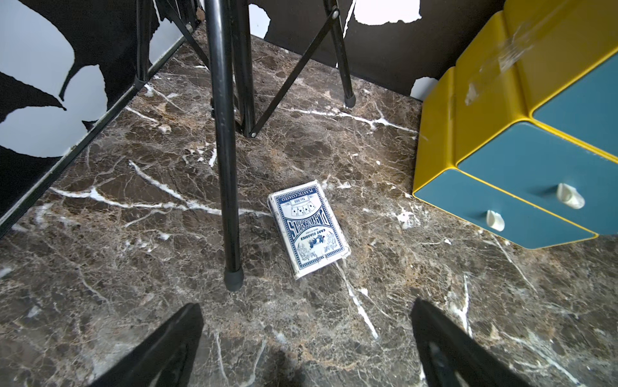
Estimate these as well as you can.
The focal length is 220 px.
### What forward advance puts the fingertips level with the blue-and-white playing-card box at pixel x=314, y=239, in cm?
Approximately 12.5 cm

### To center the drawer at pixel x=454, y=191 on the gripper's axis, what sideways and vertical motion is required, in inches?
Right 7.5 in and down 1.6 in

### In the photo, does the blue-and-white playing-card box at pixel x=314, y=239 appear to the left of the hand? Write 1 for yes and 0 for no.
0

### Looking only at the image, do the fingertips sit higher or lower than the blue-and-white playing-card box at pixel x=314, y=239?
Lower

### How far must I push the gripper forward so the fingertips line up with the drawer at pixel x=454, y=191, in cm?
Approximately 18.0 cm

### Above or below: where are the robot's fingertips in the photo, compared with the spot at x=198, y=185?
Below

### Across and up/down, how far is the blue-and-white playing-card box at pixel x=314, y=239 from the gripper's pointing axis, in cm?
Right 1.2 cm and down 6.6 cm

